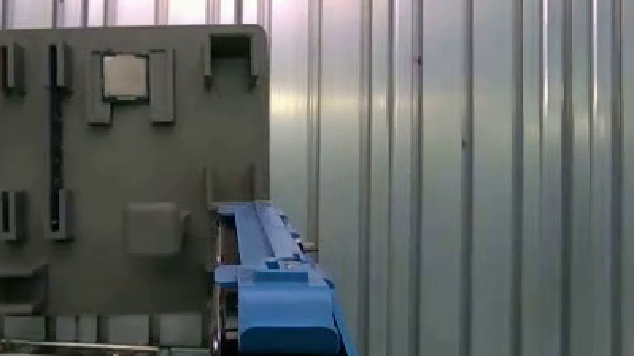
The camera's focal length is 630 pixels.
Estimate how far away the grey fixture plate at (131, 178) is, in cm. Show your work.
True span ≈ 21.8 cm
Edges: (131, 27), (131, 313)
Span in pixels = 313 - 27 = 286 px
Depth = focal length · true span / span in pixels = 630 · 21.8 / 286 = 48.0 cm
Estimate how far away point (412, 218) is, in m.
0.491
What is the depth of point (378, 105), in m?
0.492
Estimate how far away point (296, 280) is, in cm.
12.4
